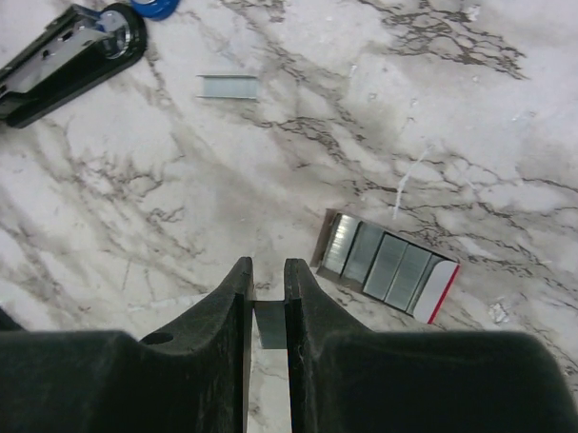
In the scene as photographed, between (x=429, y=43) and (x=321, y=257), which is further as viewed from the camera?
(x=321, y=257)

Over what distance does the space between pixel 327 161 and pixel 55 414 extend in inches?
7.52

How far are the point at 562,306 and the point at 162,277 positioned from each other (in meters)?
0.247

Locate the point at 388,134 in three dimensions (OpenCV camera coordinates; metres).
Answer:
(0.052, -0.042, 0.195)

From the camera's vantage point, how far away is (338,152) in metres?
0.207

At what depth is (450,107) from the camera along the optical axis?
18.1 cm

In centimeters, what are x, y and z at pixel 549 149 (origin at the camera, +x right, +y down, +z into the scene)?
(11.9, -3.0, 16.9)

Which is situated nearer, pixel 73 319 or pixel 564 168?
pixel 564 168

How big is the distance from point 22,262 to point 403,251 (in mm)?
337

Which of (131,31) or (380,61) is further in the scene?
(131,31)

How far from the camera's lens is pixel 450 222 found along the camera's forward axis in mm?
192

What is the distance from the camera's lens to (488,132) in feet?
0.581

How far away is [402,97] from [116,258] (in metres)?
0.236

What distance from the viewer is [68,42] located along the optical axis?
0.227m

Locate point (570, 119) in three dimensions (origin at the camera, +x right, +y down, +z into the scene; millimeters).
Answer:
(125, -43, 164)

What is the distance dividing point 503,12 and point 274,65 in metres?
0.113

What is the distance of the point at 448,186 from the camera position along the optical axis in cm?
18.9

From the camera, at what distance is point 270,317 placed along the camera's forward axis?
0.142 meters

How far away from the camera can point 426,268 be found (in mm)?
193

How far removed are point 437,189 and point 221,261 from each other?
0.469 feet

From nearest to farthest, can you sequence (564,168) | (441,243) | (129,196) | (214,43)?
(564,168), (441,243), (214,43), (129,196)

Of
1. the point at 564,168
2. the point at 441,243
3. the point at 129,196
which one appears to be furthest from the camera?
the point at 129,196

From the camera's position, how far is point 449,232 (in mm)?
193
